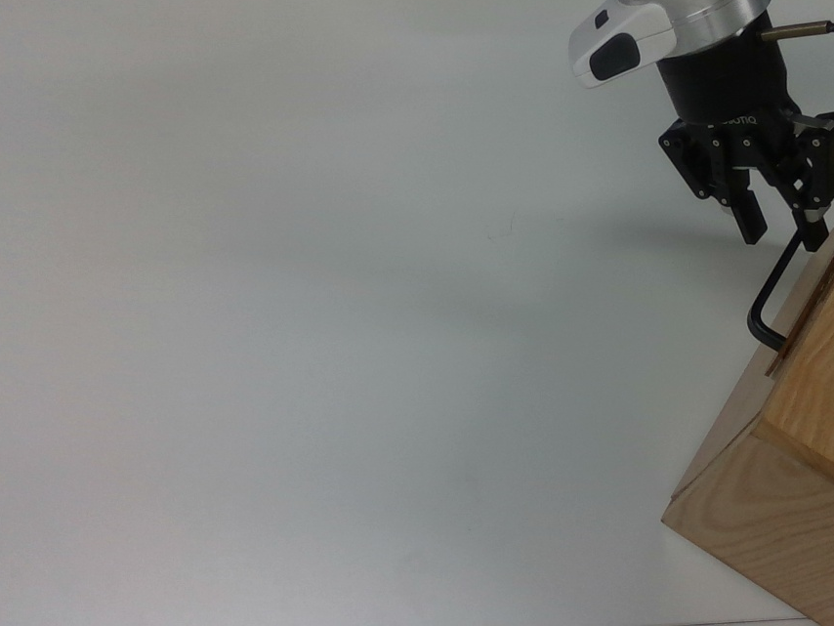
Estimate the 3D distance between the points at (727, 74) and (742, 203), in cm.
13.4
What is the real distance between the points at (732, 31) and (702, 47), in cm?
2.0
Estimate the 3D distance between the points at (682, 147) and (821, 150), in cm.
11.3
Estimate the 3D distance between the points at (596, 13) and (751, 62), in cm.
10.6
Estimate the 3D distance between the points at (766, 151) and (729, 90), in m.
0.058
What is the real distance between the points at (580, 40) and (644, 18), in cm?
4.9
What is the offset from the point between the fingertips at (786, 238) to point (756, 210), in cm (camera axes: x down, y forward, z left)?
-2.2, 1.2, 1.9
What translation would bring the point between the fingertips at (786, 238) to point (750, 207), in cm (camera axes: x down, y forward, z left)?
-2.4, 0.6, 2.5
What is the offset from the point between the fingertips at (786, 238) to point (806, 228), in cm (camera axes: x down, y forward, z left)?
-0.6, -3.7, -0.2
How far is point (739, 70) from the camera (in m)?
0.537
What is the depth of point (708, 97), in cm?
54.9
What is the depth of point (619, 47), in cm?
53.3
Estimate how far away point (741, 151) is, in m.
0.598
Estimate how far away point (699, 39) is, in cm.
52.0
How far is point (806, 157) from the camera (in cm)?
59.6
